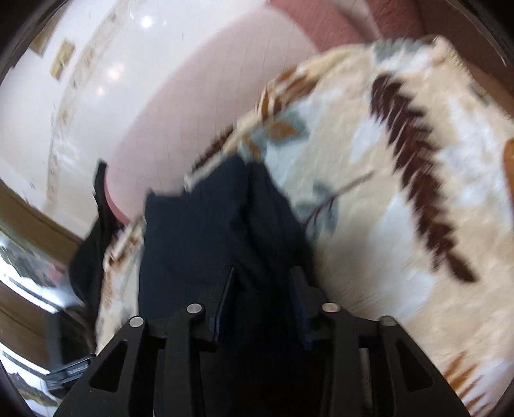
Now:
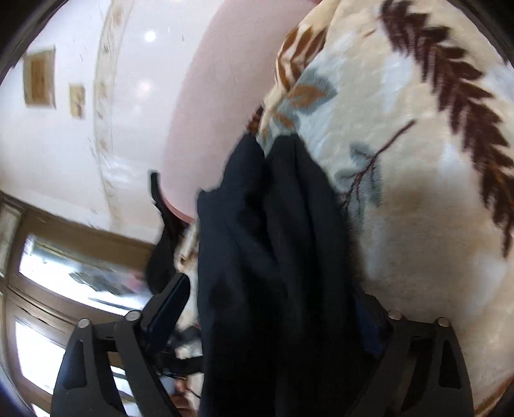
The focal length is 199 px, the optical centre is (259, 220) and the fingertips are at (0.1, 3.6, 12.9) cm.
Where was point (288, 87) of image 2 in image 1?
[265, 117]
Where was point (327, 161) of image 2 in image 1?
[290, 192]
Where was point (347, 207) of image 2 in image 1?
[304, 232]
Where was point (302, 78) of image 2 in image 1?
[282, 113]
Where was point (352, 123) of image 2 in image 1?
[319, 163]
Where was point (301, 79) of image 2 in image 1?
[281, 115]
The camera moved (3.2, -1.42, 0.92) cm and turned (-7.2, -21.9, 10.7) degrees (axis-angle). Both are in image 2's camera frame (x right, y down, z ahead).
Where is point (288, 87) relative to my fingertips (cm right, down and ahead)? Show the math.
In image 1: (265, 117)
Lens distortion: too large to triangulate
Depth ≈ 20.7 cm
Right of the camera ≈ 3.7 cm
Down from the camera ≈ -16.7 cm
From the fingertips = (right, down, depth) − fingertips = (3.7, -16.7, 20.7) − (0.1, 3.6, 12.9) = (3.6, -20.3, 7.8) cm
Between the fingers? no
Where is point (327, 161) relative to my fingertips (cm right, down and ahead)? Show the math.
In image 1: (290, 192)
Lens distortion: too large to triangulate
Depth ≈ 14.4 cm
Right of the camera ≈ 5.3 cm
Down from the camera ≈ -4.6 cm
From the fingertips = (right, down, depth) − fingertips = (5.3, -4.6, 14.4) − (0.1, 3.6, 12.9) = (5.2, -8.2, 1.5) cm
Between the fingers? no
